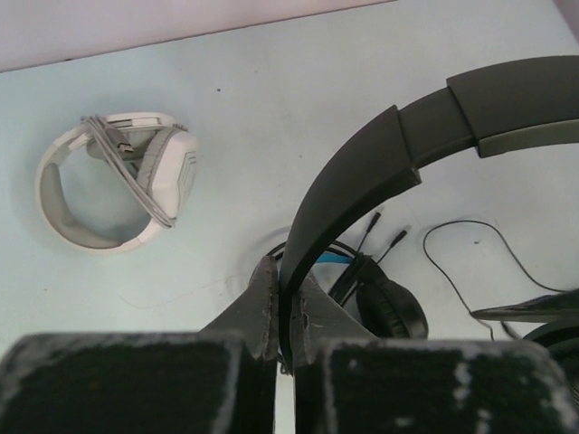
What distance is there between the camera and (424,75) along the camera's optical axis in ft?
2.155

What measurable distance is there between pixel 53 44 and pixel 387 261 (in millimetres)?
582

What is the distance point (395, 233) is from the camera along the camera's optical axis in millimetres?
571

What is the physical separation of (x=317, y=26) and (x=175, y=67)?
9.83 inches

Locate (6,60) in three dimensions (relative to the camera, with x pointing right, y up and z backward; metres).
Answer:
(-0.415, 0.230, -0.569)

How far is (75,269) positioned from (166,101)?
27.5cm

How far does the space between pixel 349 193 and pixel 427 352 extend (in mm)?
52

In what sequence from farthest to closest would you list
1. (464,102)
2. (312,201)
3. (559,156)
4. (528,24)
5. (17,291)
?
(528,24), (559,156), (17,291), (312,201), (464,102)

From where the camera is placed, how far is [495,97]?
7.2cm

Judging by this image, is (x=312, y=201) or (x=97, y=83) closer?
(x=312, y=201)

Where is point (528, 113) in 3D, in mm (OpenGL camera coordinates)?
(42, 18, -67)

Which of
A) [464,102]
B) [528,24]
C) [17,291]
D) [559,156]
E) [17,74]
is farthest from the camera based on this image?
[528,24]

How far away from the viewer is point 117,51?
60.8cm

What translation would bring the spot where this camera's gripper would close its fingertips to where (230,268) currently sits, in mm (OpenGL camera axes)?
(-80, -52, -382)

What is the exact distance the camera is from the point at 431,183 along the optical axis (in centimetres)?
60.1

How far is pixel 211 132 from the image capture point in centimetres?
58.5

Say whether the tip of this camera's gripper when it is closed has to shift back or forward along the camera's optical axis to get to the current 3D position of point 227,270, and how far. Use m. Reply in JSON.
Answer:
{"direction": "forward", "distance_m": 0.381}

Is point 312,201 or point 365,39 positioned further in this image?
point 365,39

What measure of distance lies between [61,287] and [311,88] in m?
0.463

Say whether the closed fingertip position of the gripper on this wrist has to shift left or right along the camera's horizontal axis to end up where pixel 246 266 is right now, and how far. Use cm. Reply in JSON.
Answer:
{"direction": "left", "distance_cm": 5.8}

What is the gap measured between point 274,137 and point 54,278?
0.357m

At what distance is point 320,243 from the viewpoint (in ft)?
0.292

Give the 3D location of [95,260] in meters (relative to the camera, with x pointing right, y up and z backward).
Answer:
(-0.257, -0.058, -0.515)

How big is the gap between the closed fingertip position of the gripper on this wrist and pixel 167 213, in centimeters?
37.0

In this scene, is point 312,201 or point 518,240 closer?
point 312,201

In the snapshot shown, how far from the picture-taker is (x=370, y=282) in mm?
486

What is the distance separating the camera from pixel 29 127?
0.559 m
